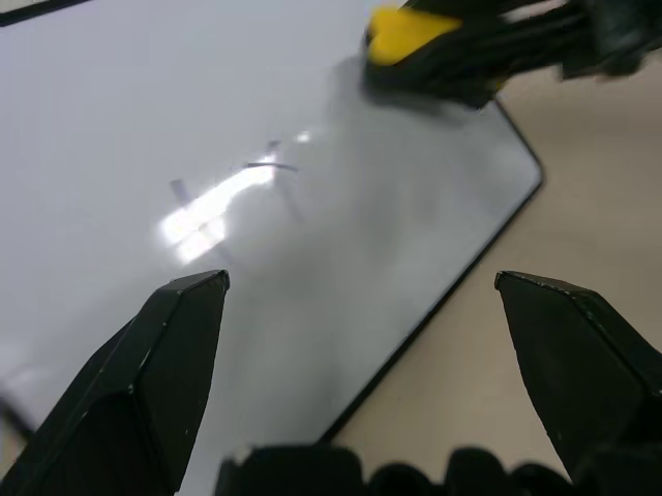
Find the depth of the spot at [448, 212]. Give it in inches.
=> Approx. 8.6 in.
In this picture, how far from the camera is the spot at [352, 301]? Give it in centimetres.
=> Approx. 18.2 cm.
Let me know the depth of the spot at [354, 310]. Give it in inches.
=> Approx. 7.2 in.
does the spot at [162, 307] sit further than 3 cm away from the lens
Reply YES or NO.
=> YES.
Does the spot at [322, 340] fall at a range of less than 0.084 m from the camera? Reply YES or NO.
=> NO.
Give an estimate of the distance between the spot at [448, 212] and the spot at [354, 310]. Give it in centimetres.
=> Approx. 8.0 cm.
